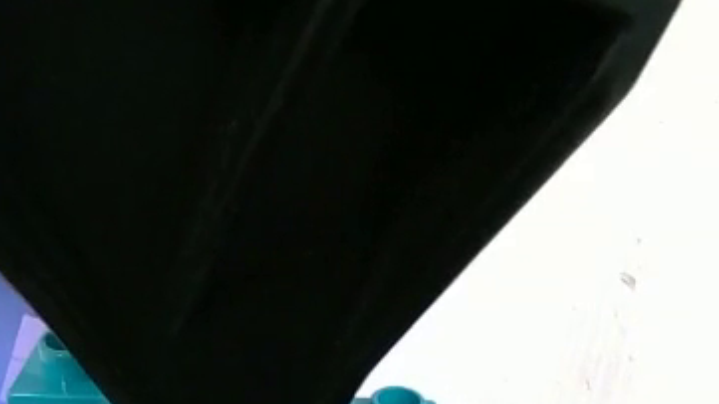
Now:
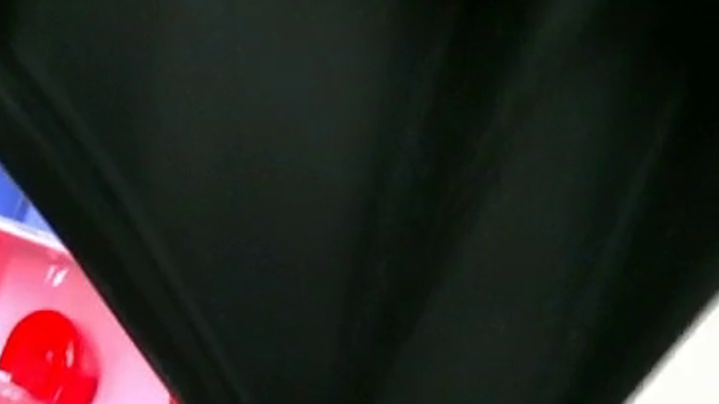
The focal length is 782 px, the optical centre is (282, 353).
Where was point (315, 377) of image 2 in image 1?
moved
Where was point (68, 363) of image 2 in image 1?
out of view
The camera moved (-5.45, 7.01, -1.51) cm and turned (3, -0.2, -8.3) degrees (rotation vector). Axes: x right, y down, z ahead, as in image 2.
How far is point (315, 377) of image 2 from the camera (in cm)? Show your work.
Match in image 1: it moved, so can't triangulate
Estimated depth ≈ 6.6 cm
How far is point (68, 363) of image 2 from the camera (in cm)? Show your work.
Match in image 1: out of view, so can't triangulate
Estimated depth ≈ 36.5 cm
